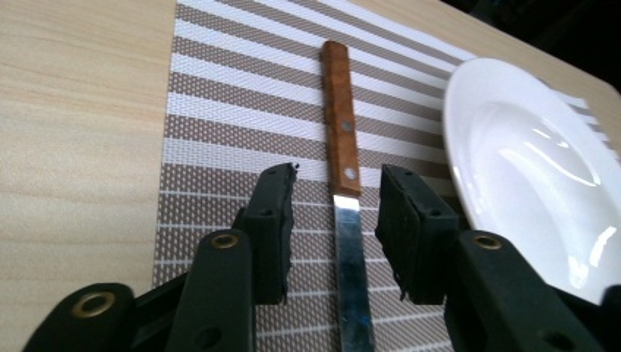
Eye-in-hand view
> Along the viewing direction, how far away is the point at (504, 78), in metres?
0.219 metres
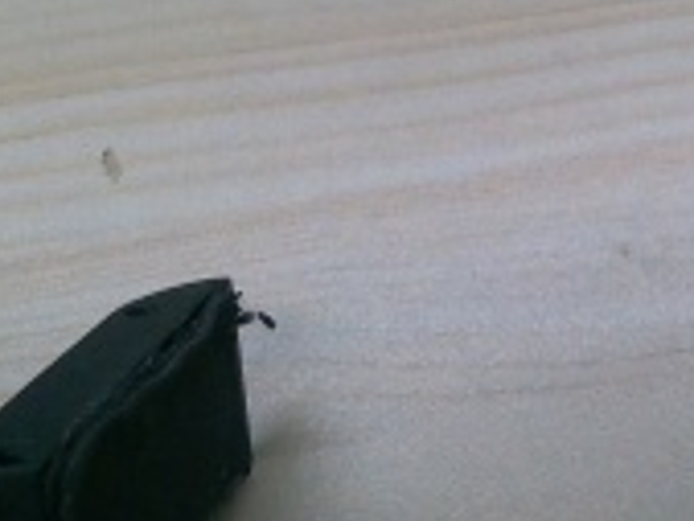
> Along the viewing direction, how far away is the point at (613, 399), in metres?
0.101 metres
